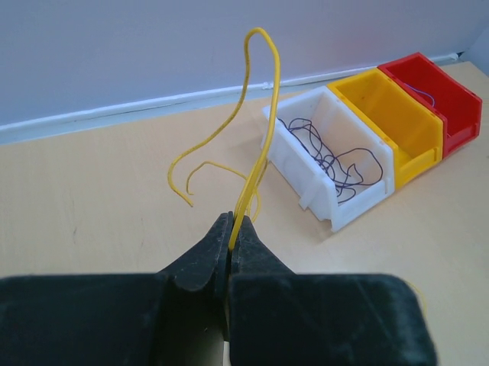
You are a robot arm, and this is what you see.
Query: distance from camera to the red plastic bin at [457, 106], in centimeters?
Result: 51.4 cm
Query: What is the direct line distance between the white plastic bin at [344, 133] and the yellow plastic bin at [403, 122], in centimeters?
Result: 12.4 cm
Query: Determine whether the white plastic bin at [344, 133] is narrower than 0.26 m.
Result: Yes
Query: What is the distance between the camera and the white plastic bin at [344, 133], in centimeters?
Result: 43.8 cm
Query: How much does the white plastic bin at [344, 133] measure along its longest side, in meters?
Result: 0.184 m
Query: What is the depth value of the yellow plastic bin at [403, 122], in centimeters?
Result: 48.4 cm
